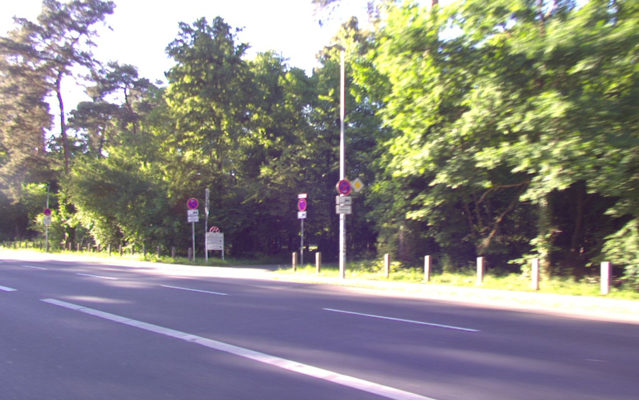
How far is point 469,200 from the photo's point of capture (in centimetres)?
1610

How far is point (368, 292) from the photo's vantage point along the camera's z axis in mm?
11035

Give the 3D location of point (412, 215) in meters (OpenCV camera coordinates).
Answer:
(3.46, 0.56, 16.81)

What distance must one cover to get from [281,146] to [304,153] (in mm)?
2861

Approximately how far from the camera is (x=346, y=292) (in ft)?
36.2

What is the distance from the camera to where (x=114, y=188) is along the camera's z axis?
1244 inches

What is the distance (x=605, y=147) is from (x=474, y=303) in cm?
467

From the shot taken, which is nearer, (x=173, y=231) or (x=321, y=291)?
(x=321, y=291)

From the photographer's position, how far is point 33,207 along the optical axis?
54737mm

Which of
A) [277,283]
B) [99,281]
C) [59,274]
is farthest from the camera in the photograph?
[59,274]

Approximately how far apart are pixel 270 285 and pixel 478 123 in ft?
25.7

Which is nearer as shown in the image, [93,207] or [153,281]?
[153,281]

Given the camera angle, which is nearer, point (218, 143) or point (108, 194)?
point (218, 143)

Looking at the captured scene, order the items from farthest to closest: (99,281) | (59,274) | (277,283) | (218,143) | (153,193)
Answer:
(153,193)
(218,143)
(59,274)
(99,281)
(277,283)

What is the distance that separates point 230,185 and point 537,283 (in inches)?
827

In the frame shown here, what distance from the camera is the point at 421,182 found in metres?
18.1

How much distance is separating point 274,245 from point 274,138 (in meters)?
8.08

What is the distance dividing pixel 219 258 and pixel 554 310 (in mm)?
23212

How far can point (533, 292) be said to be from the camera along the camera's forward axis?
12.3m

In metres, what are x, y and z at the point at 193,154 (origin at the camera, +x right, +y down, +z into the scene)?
(-7.44, -2.59, 27.04)

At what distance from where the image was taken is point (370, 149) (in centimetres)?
2381

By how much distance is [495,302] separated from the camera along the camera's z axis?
30.8ft

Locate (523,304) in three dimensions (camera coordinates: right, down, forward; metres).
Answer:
(4.11, 2.05, 9.00)
